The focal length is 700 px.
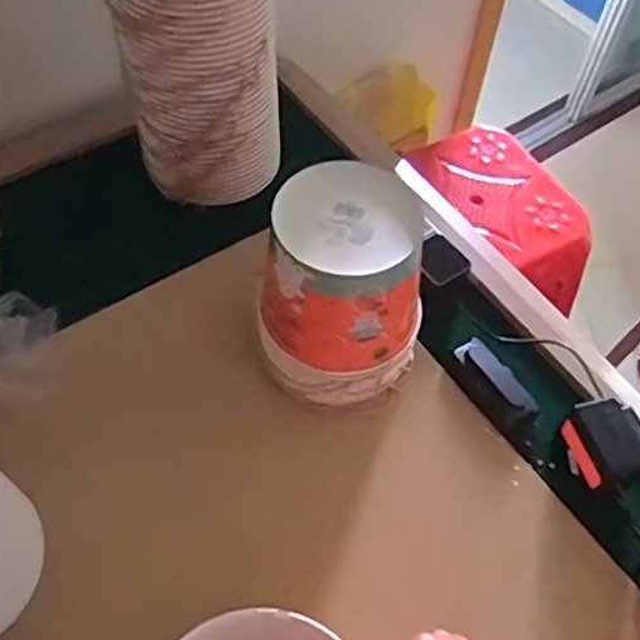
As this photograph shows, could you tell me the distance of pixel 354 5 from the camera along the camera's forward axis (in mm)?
1276

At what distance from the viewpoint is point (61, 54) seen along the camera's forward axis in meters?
0.946

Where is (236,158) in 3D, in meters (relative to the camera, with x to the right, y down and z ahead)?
(-0.095, -0.185, 0.815)

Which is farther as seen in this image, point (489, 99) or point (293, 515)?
point (489, 99)

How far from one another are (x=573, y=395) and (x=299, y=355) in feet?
0.965

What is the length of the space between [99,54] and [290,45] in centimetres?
42.3

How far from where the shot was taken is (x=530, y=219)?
1088mm

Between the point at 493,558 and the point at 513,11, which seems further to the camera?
the point at 513,11

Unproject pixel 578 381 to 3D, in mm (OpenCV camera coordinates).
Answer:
(270, 65, 723)

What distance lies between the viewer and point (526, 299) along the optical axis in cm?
78.8

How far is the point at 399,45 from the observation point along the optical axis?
132.0 cm

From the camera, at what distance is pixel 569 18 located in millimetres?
2273

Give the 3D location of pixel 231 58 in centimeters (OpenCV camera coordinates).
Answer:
(-8.7, -25.9, 70.8)

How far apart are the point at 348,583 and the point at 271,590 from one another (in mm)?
67

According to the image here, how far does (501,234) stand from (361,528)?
1.934 feet

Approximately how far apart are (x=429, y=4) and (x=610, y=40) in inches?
39.18

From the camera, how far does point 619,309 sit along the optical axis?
159.6 centimetres

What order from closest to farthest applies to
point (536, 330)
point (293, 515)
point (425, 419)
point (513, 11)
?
point (293, 515) < point (425, 419) < point (536, 330) < point (513, 11)

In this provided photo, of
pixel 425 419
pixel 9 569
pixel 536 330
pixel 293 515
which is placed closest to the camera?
pixel 9 569

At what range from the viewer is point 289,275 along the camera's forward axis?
0.591m

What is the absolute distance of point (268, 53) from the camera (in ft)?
2.417

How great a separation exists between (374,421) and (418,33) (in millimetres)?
894
